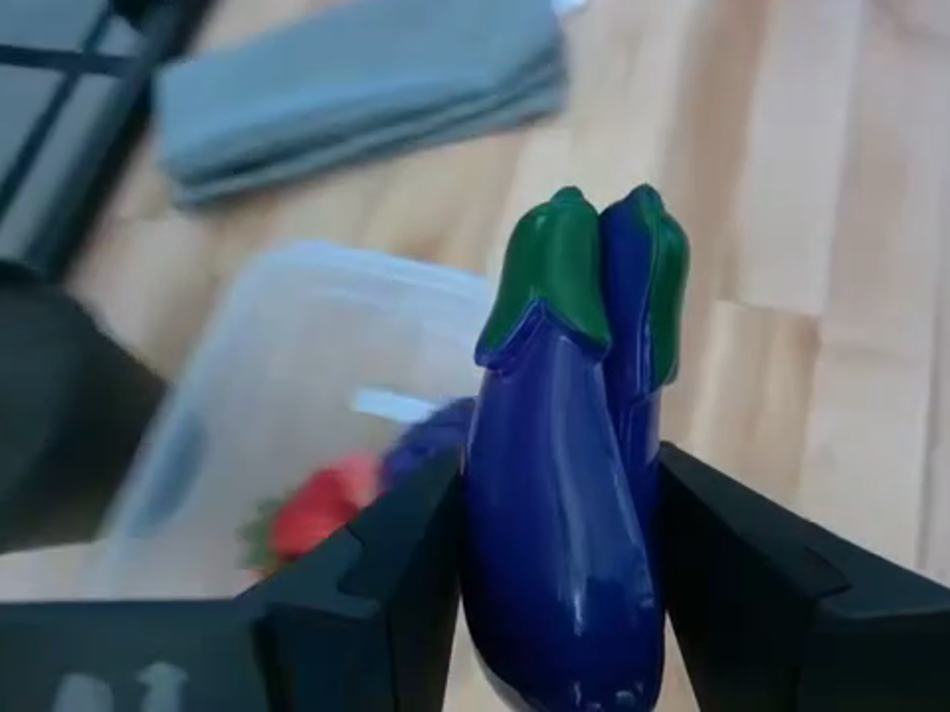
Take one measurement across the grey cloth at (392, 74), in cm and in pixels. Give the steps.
Physical size ≈ 23.3 cm
Opposite edges: (159, 131), (561, 33)
Apparent size = sqrt((561 - 159)^2 + (131 - 33)^2) = 414 px
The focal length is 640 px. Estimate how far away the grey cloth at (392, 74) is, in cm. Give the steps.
Distance = focal length * physical size / apparent size = 640 * 23.3 / 414 = 36.0 cm
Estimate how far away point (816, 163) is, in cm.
30.2
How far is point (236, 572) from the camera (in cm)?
29.3
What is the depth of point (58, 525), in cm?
24.7
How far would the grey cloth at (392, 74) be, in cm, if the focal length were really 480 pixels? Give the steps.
Distance = focal length * physical size / apparent size = 480 * 23.3 / 414 = 27.0 cm
